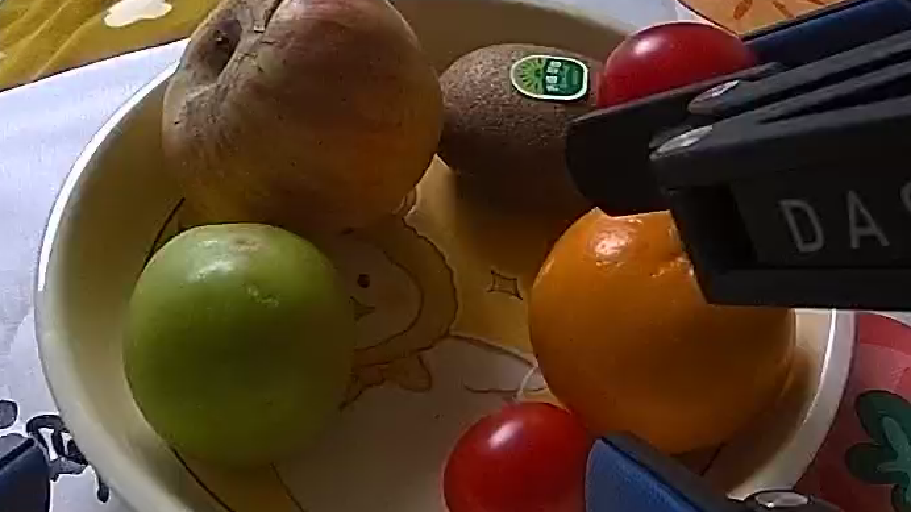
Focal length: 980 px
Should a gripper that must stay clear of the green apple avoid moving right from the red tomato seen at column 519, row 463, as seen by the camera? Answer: no
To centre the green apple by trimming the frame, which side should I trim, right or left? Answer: right
